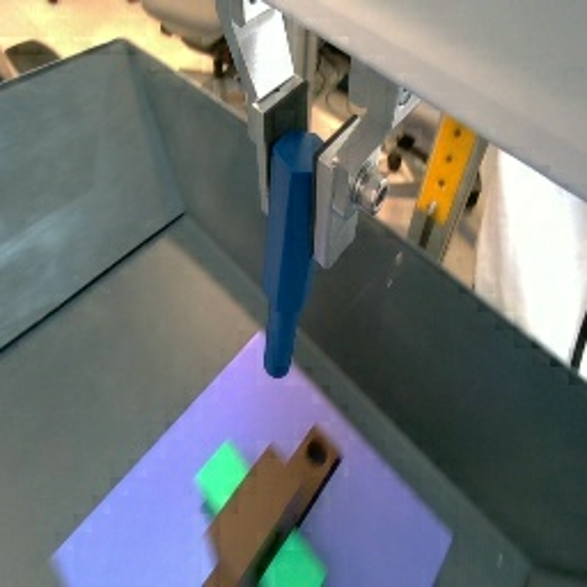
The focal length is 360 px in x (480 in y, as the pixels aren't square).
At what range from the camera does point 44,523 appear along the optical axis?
33.8 cm

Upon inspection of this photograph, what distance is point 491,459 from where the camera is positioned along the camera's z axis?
334 millimetres

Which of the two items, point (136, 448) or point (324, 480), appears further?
point (136, 448)

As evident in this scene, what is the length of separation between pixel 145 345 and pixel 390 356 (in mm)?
290

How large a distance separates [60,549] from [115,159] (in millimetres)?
377

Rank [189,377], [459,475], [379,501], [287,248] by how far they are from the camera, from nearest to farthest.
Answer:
[287,248]
[379,501]
[459,475]
[189,377]

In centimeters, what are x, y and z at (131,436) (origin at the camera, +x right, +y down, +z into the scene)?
(-16.7, 11.6, 38.3)

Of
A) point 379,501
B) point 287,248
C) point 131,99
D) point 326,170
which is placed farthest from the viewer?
point 131,99

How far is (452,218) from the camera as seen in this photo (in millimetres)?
362

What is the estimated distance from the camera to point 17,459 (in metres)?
0.366

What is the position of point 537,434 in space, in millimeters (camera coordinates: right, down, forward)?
(213, 90, 301)

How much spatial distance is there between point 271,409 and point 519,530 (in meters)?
0.249

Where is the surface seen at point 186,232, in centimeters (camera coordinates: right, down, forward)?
(-15.0, -6.8, 53.7)

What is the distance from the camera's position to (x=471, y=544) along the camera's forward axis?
0.342 metres

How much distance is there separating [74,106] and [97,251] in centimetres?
15.0

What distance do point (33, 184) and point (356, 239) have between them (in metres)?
0.408

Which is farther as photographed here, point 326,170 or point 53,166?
point 53,166

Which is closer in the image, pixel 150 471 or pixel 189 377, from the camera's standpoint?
pixel 150 471

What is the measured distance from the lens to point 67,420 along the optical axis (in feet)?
1.276

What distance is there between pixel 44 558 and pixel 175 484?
0.139 meters

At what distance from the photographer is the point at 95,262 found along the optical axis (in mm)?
483

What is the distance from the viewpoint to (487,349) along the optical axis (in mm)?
311

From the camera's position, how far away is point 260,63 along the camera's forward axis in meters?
0.129
